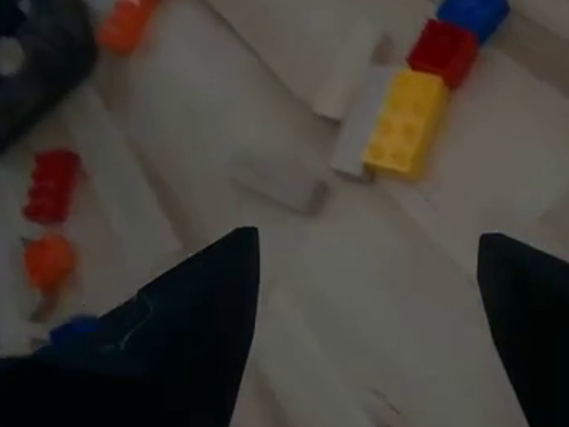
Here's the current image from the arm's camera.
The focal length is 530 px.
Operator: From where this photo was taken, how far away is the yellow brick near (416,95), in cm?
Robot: ~32 cm
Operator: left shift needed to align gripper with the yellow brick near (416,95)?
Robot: No
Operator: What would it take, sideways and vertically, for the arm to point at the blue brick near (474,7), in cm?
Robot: Right: 8 cm; up: 3 cm
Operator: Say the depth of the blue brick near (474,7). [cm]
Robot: ~33 cm
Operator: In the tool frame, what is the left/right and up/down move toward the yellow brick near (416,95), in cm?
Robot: Right: 4 cm; down: 2 cm
